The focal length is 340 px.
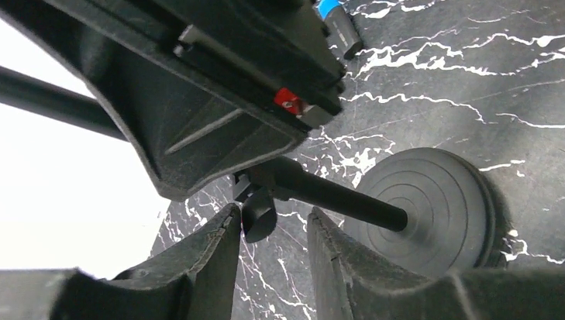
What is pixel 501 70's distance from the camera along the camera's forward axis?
22.7 centimetres

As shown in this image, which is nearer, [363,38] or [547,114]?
[547,114]

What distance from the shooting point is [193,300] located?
6.4 cm

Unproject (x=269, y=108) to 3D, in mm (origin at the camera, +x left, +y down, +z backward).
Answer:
(4, -14, -93)

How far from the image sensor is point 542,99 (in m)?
0.201

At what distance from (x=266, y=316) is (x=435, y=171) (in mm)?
218

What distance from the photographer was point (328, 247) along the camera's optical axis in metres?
0.092

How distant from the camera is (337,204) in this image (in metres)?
0.183

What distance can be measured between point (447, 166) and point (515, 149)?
39mm

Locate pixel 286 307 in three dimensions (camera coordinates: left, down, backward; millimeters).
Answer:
(-4, 139, -311)

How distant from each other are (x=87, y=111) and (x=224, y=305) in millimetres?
82

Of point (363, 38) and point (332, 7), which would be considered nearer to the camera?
point (363, 38)

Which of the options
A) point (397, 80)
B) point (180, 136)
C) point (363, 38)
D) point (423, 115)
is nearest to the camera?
point (180, 136)

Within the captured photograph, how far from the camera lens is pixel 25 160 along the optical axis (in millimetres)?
550

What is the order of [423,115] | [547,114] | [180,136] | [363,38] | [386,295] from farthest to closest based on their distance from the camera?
[363,38] > [423,115] > [547,114] > [180,136] > [386,295]

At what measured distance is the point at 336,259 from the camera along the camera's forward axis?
8.3 centimetres

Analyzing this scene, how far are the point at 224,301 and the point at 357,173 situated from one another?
0.215 metres

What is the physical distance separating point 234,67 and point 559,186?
0.192 metres

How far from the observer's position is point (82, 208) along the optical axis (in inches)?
23.84

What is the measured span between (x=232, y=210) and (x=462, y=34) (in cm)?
23.5

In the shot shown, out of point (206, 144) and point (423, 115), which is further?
point (423, 115)

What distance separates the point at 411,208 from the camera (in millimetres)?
225

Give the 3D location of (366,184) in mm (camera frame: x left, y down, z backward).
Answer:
(-67, 19, -266)
